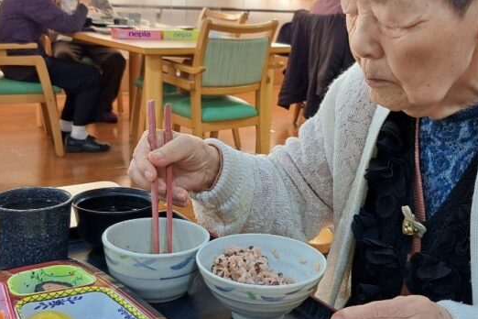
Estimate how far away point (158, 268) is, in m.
0.819
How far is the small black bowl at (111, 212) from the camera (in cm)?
102.4
